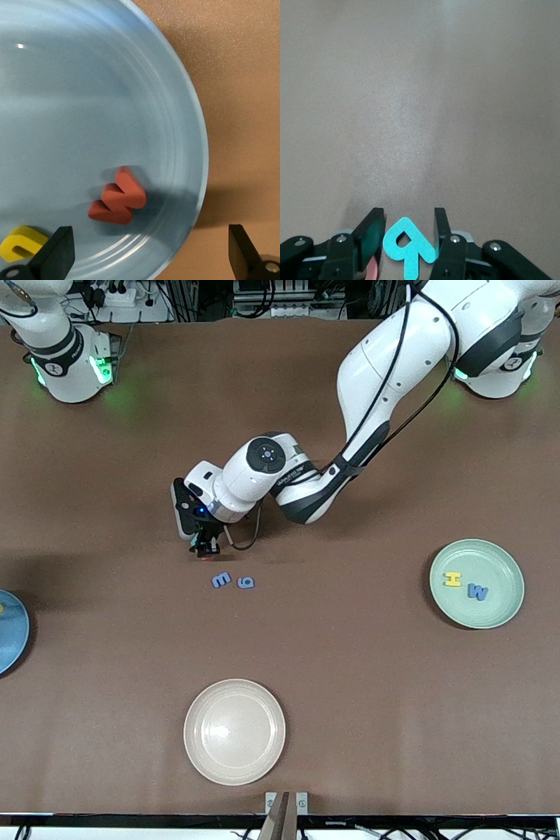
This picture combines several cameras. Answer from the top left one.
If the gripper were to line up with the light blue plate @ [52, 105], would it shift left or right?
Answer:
Going by the photo, left.
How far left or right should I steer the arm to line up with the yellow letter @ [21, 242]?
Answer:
I'd say 7.6 centimeters left.
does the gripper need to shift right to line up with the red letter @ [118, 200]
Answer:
No
